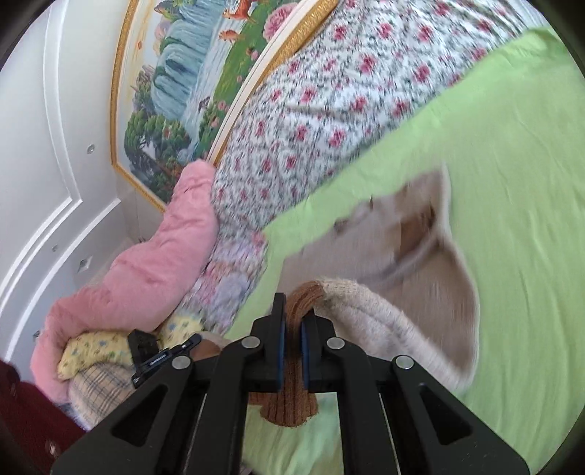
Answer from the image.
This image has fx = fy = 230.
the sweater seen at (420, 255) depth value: 26.1 centimetres
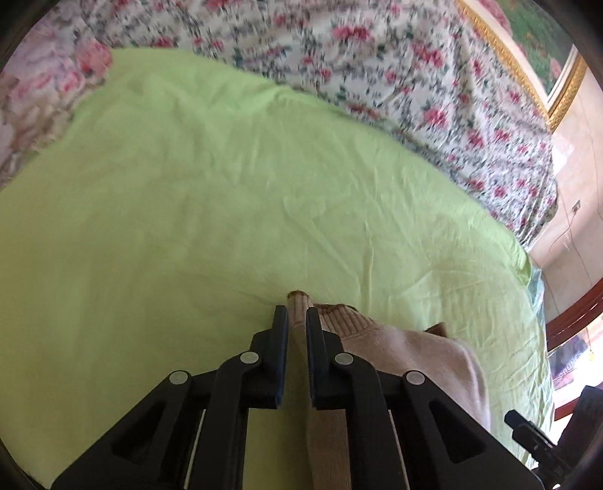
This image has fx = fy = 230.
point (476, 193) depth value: 39.7 centimetres
